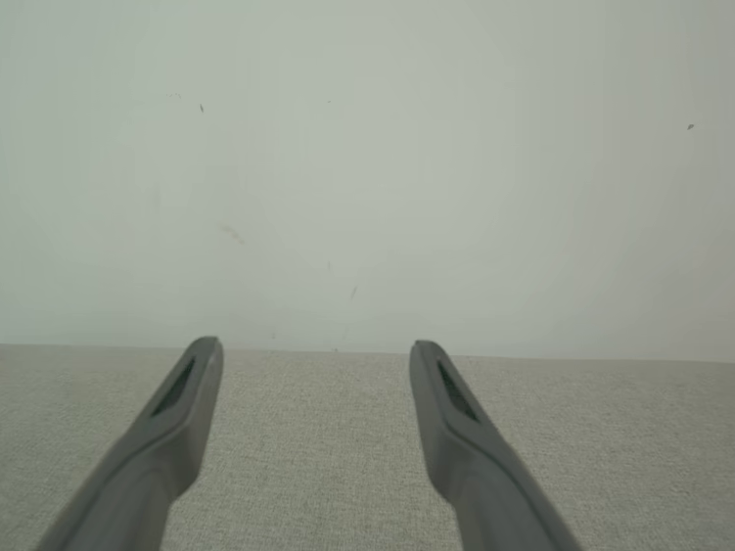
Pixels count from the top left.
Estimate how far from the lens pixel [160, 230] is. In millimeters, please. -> 628 mm
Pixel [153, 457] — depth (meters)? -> 0.073 m
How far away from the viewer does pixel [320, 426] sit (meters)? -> 0.329 m
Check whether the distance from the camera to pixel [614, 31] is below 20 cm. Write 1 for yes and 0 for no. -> 0
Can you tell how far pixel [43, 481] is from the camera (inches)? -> 10.6 in
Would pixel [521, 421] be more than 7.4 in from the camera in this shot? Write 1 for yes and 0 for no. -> 1
